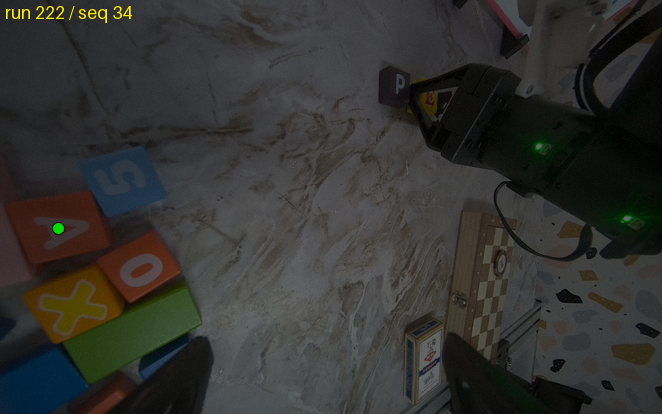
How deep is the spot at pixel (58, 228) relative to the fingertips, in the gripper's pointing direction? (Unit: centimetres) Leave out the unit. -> 4.0
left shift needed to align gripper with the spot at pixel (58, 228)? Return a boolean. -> true
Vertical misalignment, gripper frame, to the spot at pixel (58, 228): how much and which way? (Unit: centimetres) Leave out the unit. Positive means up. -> +3.0
